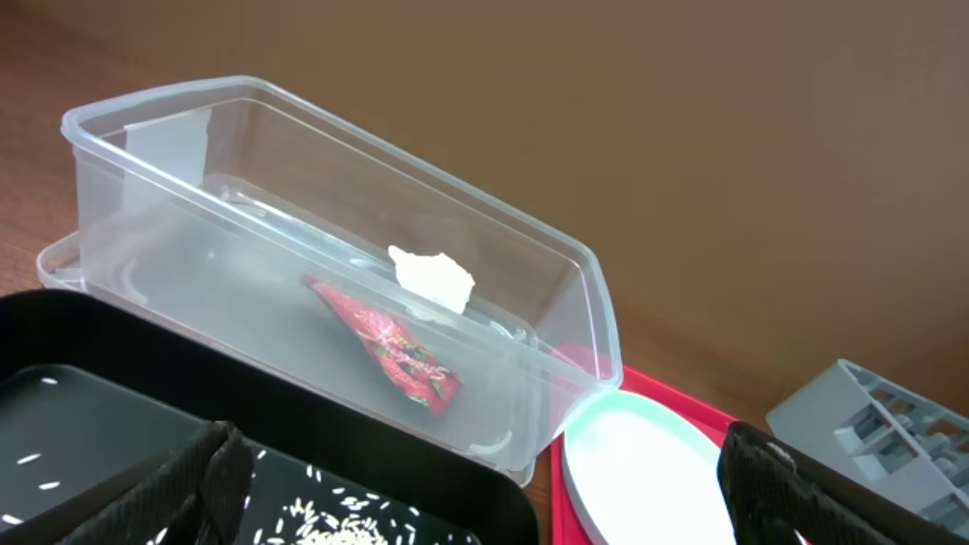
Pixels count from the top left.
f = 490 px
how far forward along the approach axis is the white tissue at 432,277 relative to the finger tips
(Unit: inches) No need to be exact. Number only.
10
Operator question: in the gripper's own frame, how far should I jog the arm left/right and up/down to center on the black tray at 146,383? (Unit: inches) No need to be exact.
left by 7; down by 3
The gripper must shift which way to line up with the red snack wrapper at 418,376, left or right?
left
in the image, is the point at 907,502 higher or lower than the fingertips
lower
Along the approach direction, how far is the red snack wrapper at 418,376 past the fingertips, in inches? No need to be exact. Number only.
6
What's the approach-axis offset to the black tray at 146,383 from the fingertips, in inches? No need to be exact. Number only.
5
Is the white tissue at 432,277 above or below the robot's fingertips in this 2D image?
above
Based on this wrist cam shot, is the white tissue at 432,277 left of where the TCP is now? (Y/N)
Y
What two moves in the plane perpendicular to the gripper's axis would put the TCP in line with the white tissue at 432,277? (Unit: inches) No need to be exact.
left by 2; down by 4
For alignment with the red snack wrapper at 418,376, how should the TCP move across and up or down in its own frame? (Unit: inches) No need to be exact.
left by 2; down by 4
